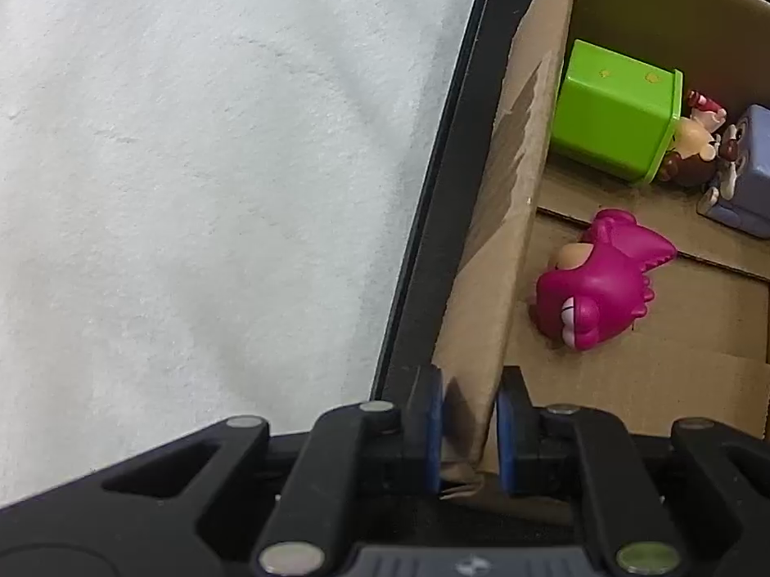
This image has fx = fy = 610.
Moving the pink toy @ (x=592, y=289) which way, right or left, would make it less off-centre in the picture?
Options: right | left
left

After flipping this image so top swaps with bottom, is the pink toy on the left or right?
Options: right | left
right

